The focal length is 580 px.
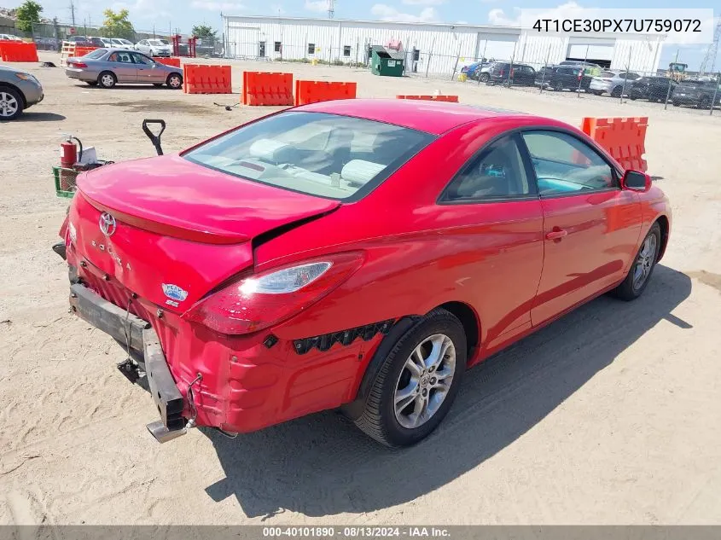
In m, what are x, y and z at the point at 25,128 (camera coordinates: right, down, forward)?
(-6.94, -2.93, 12.01)

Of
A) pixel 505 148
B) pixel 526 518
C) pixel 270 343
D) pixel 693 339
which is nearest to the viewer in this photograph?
pixel 270 343

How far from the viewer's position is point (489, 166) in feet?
10.8

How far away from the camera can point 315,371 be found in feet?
8.09

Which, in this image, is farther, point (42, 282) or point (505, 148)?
point (42, 282)

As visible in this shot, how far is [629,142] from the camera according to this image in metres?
10.8

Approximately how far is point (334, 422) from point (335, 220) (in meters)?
1.33

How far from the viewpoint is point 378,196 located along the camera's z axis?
2.74 m

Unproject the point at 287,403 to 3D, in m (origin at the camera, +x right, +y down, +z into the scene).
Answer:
(-0.31, 0.57, 2.45)

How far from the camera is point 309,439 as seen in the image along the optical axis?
3148 mm

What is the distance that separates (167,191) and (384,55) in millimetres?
43533

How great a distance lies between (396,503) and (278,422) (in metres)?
0.73

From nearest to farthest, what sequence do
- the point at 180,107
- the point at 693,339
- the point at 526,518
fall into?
the point at 526,518
the point at 693,339
the point at 180,107

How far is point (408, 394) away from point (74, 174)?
3979 mm

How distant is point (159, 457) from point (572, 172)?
338 centimetres

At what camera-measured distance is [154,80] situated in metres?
22.5

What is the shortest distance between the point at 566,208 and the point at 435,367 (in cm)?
145

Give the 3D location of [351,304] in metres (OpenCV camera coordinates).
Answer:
(-0.04, 0.15, 2.46)

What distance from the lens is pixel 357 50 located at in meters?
62.6

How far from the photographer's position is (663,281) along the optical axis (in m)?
5.85

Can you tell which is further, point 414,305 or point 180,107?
point 180,107

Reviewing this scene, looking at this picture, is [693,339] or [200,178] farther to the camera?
[693,339]

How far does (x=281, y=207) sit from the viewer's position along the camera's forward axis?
256 centimetres
